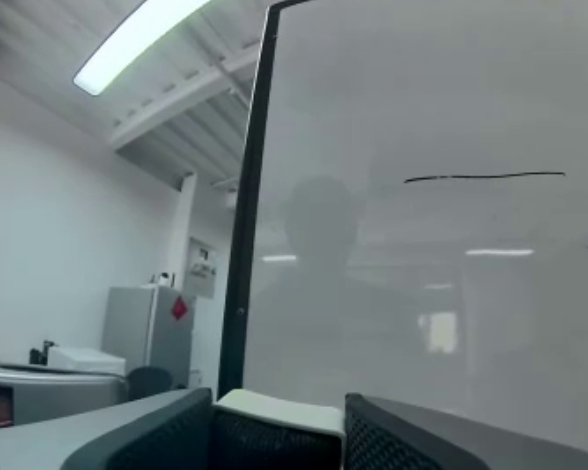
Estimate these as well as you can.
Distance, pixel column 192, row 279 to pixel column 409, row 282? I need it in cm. 287.5 cm
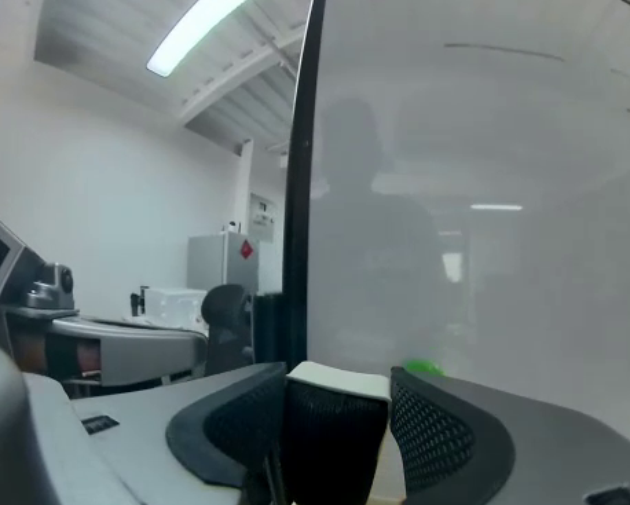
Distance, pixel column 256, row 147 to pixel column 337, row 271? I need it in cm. 317.8 cm
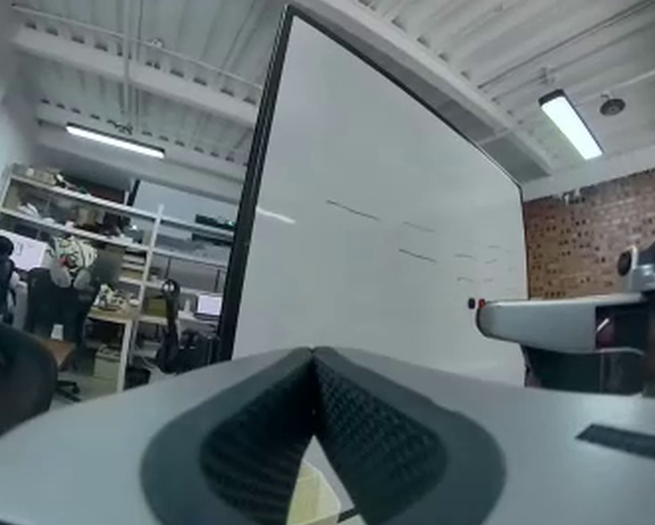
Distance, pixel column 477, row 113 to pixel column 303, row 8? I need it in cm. 172.9 cm
